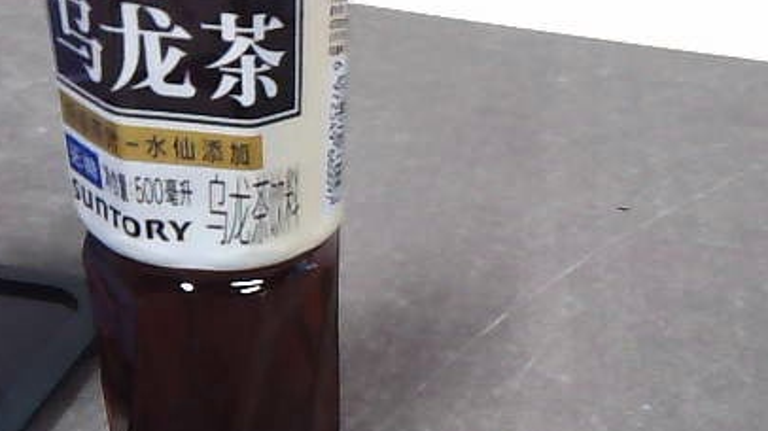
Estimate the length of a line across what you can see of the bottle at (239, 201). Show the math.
True size ~ 5.7 cm
Edge pixels: (74, 201), (339, 201)
Apparent size = 339 - 74 = 265 px
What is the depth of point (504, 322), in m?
0.353
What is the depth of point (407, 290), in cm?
36.3
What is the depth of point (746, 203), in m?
0.475
